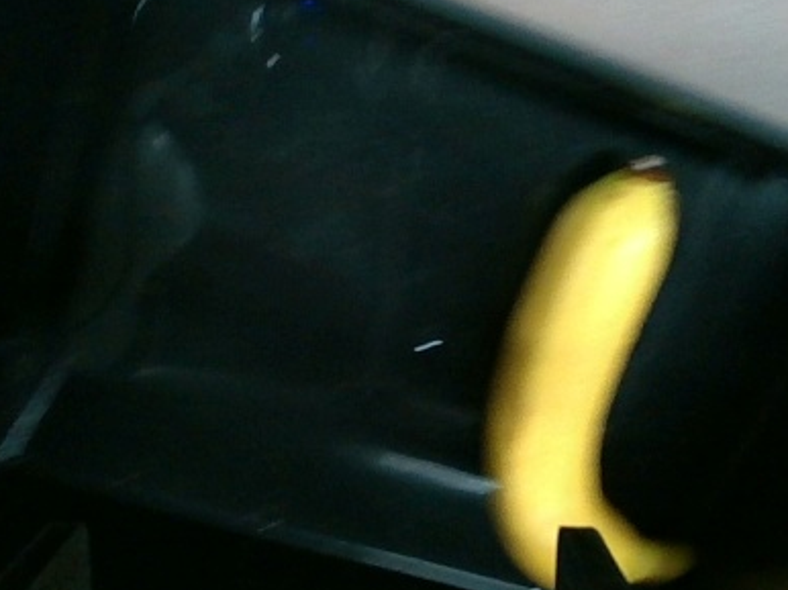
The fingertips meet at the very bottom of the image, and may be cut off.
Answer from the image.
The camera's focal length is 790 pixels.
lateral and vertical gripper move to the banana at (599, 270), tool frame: right by 9 centimeters, up by 5 centimeters
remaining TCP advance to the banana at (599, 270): 11 centimeters
